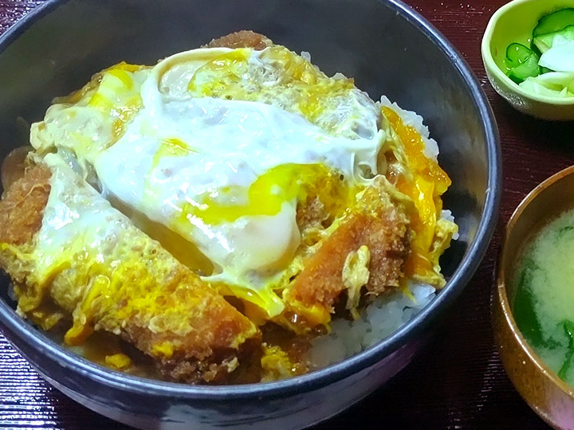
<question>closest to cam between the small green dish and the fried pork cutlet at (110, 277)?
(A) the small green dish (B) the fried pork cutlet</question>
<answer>(B)</answer>
